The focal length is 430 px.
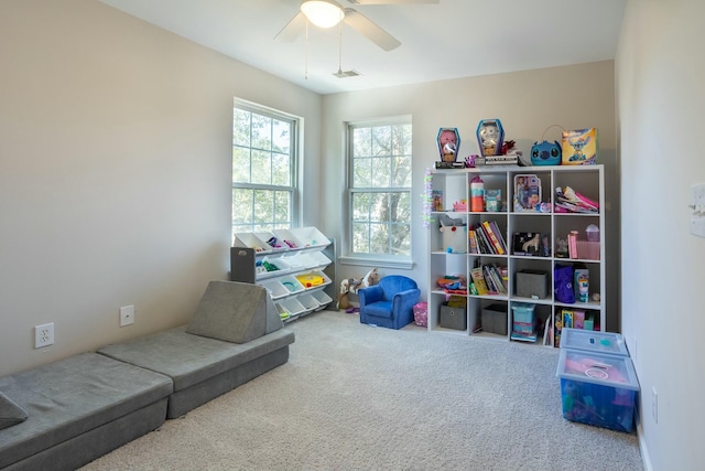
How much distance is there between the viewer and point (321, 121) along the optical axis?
17.0ft

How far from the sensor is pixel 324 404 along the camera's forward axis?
8.44 feet

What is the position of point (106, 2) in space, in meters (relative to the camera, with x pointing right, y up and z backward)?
(-1.65, 1.56, -2.87)

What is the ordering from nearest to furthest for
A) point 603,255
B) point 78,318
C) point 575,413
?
point 575,413, point 78,318, point 603,255

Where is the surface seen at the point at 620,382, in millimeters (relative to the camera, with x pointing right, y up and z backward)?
(1411, -771, -2254)

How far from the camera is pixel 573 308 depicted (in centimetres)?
369

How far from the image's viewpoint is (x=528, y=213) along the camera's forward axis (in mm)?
3689

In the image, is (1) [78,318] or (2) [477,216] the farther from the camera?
(2) [477,216]

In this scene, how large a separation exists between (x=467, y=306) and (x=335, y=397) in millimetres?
1812

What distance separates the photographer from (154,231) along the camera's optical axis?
3.26 metres

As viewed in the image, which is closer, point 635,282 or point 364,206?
point 635,282

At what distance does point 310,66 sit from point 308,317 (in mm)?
2534

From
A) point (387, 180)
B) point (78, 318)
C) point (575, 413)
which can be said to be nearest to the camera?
point (575, 413)

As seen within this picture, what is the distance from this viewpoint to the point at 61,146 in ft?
8.71

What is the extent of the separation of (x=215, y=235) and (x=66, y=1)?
6.34 ft

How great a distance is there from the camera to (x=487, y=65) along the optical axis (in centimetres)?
401

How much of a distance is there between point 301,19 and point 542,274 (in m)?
2.84

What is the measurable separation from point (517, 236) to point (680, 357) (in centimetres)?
252

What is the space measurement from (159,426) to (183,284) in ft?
4.65

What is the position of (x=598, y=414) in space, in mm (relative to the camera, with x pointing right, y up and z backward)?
(1328, -962, -2311)

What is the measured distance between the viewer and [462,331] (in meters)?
4.04

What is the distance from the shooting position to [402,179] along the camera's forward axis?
4.83 metres
